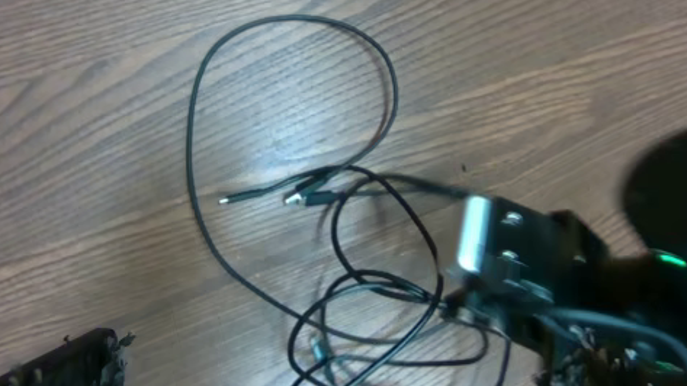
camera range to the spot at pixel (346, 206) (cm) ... 41
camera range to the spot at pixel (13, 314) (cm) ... 36
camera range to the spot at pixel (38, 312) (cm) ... 37
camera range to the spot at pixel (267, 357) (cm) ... 41
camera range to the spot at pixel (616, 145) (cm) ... 47
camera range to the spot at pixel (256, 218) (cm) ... 40
